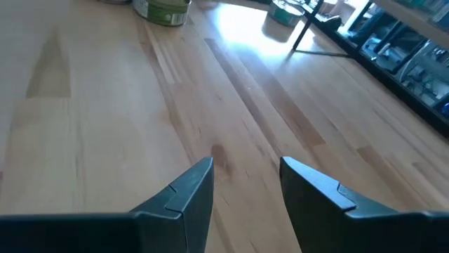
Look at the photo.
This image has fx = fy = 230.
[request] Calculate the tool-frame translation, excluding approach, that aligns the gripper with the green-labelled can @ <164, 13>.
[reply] 10.7 cm left; 9.6 cm up
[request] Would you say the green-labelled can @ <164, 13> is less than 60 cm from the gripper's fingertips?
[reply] yes
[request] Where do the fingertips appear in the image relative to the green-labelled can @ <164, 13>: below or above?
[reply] below
